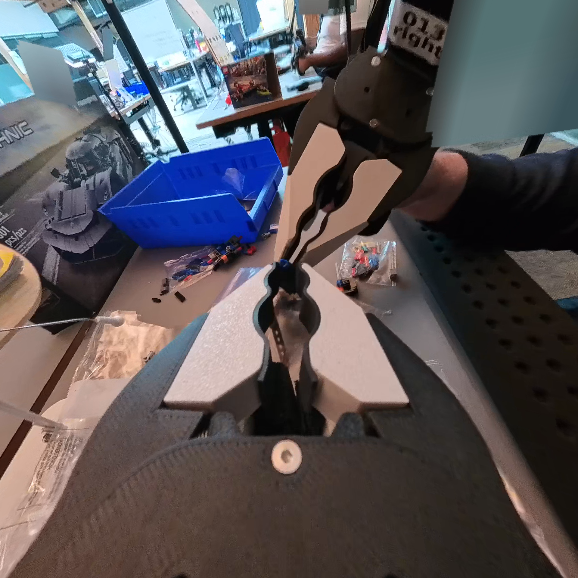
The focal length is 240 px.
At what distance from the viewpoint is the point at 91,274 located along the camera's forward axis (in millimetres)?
418

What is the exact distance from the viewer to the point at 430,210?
11.10 inches

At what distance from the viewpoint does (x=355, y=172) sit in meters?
0.16

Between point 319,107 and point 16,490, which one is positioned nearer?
point 319,107

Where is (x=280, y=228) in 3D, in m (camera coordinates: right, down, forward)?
(-0.006, -0.040, 0.162)

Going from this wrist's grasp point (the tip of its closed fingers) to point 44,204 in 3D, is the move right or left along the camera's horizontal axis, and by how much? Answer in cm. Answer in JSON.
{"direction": "left", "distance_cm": 36.4}

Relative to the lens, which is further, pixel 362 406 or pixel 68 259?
pixel 68 259

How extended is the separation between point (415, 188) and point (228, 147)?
1.548 feet

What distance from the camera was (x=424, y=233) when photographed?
0.34 m

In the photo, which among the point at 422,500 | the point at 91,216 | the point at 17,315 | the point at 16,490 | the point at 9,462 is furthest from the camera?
the point at 91,216

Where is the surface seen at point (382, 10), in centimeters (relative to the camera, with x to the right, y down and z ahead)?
(50.2, -150.3, 130.7)

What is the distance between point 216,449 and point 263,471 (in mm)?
11

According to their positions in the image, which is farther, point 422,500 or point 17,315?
point 17,315

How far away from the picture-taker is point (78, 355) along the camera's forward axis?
356mm

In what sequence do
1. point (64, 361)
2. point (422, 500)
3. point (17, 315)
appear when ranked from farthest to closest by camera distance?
point (64, 361) → point (17, 315) → point (422, 500)

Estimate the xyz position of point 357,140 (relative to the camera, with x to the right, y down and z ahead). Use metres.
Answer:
(0.048, -0.103, 0.168)

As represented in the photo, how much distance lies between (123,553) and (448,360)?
271 mm

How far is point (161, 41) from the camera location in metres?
4.01

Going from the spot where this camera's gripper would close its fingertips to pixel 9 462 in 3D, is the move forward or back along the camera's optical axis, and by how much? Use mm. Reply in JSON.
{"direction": "forward", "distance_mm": 122}

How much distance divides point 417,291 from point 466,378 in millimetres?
108

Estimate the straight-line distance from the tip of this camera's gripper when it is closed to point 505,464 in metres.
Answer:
0.22

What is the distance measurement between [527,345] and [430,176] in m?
0.18

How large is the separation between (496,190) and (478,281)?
100mm

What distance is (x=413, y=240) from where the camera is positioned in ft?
1.10

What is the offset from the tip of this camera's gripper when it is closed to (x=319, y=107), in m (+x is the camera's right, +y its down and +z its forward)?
(0.020, -0.105, 0.009)

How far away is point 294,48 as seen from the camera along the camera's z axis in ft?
4.97

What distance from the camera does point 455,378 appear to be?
22.6 centimetres
